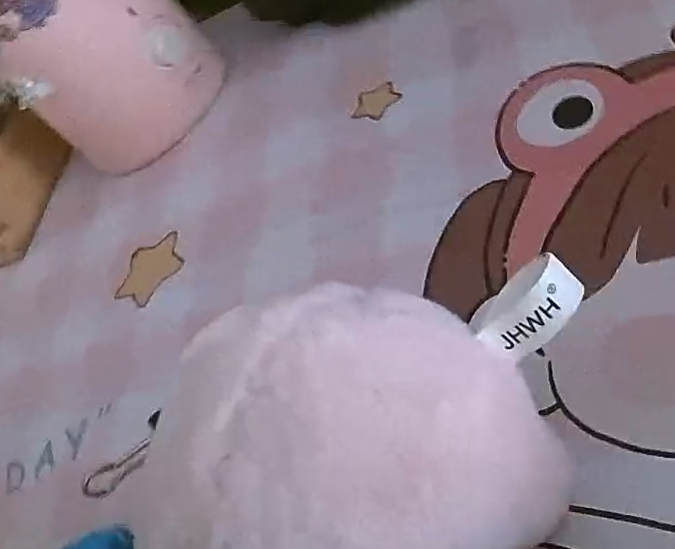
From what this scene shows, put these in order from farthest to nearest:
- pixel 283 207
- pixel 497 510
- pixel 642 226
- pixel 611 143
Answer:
pixel 283 207 → pixel 611 143 → pixel 642 226 → pixel 497 510

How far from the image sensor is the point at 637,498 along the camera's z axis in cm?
15.2

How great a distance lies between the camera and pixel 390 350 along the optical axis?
11.6 centimetres

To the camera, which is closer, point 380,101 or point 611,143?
point 611,143

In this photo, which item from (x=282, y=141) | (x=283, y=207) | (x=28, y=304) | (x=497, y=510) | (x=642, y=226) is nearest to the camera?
(x=497, y=510)

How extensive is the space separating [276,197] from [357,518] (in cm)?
18.8

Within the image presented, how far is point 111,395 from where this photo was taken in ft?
0.872

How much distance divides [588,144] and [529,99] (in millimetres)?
33

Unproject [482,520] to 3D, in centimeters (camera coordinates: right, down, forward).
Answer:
(2.2, 3.7, 10.8)

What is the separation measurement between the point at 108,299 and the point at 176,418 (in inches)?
7.60

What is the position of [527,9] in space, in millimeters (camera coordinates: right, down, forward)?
(72, -103, 267)

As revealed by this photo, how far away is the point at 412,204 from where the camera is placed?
240 millimetres

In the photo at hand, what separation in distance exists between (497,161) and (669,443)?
0.109 metres

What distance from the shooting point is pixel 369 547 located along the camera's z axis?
10.3cm

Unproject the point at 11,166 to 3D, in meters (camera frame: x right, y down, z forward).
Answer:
(-0.172, -0.062, 0.371)

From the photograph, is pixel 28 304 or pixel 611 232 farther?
pixel 28 304

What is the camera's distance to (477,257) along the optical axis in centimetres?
21.4

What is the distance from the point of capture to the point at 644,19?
234 mm

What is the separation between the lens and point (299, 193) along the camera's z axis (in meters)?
0.273

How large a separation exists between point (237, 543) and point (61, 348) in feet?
0.728

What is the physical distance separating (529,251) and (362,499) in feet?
0.391

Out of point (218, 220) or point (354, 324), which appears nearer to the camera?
point (354, 324)

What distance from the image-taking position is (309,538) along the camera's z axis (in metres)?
0.103
